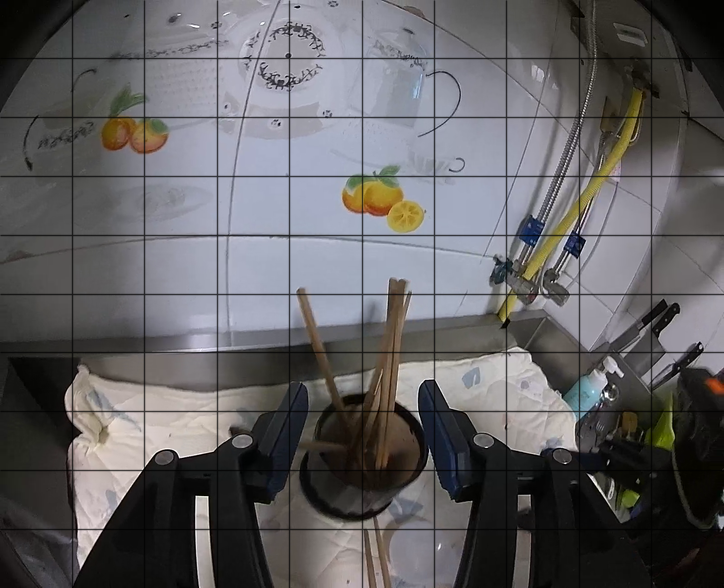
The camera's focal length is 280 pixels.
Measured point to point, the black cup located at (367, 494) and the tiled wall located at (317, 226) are 23.8 cm apart.
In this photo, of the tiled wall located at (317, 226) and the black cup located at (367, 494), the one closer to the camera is the black cup.
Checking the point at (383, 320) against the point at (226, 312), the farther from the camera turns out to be the point at (383, 320).
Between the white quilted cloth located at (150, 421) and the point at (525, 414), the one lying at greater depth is the point at (525, 414).
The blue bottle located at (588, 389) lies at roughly 41.1 cm from the camera.
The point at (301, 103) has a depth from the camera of 17.2 cm.
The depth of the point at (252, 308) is 27.5 cm.
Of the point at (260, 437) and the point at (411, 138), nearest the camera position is the point at (260, 437).
